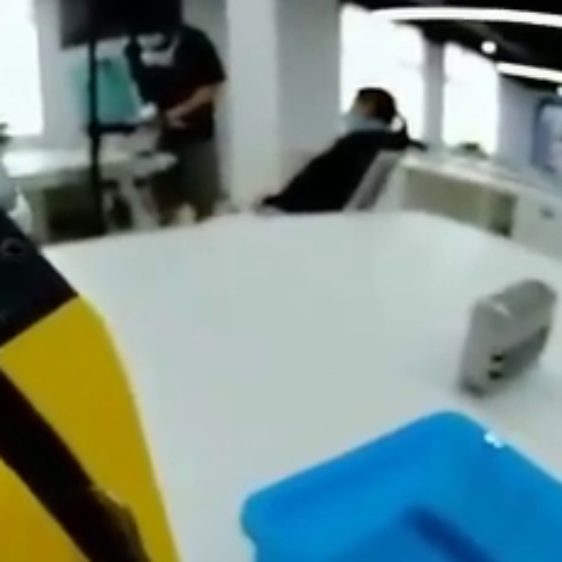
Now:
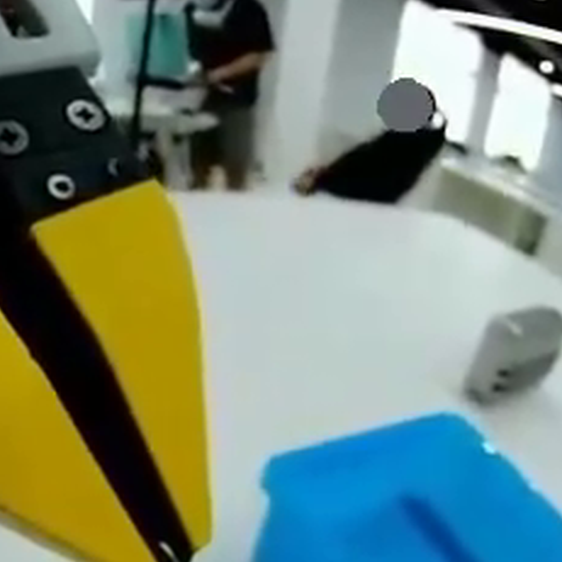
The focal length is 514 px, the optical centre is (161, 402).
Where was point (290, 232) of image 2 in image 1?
[257, 256]
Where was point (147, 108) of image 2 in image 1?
[105, 156]
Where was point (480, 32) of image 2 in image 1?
[419, 25]
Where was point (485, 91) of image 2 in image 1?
[433, 83]
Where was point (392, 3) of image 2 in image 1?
[329, 12]
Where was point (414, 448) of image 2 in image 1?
[411, 456]
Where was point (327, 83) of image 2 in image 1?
[278, 104]
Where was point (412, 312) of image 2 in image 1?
[392, 314]
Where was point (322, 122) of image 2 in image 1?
[280, 143]
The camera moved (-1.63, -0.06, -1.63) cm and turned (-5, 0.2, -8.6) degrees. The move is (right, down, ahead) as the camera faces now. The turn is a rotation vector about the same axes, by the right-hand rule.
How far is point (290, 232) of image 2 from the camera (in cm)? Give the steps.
Same point in image 1: (257, 256)
Lens distortion: too large to triangulate
Depth by eye ≈ 61.9 cm
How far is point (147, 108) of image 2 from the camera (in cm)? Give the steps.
Same point in image 1: (105, 156)
Lens distortion: too large to triangulate
Depth by eye ≈ 173.5 cm
